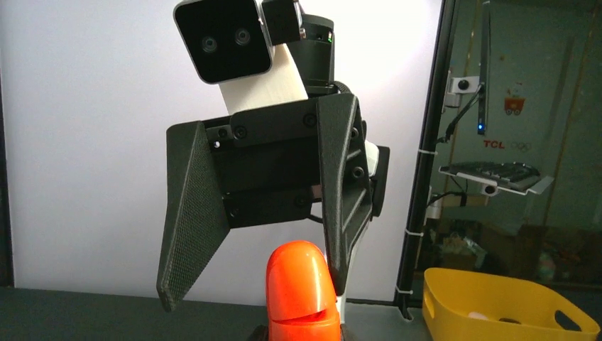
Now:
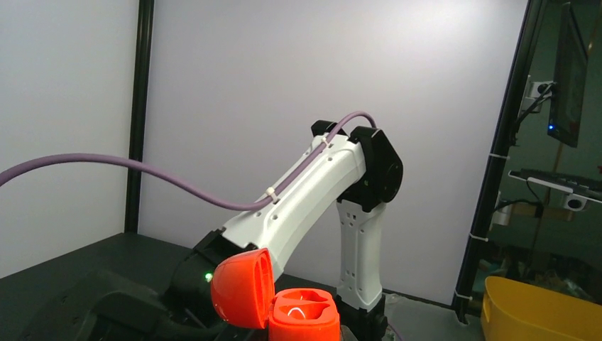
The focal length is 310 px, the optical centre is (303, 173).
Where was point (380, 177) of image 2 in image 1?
moved
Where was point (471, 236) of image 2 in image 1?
[407, 233]
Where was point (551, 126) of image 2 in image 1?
[481, 126]
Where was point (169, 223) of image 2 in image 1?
[61, 265]
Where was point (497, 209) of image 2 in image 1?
[429, 204]
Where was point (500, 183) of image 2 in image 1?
[430, 178]
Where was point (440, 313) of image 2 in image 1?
[385, 313]
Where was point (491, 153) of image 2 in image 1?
[420, 149]
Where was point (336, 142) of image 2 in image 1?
moved
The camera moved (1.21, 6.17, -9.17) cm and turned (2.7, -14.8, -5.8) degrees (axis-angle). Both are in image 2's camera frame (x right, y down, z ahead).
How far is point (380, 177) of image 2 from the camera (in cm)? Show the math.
In image 1: it moved, so can't triangulate
Estimated depth ≈ 39.0 cm
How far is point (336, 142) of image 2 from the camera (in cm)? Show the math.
In image 1: it moved, so can't triangulate
Estimated depth ≈ 37.1 cm
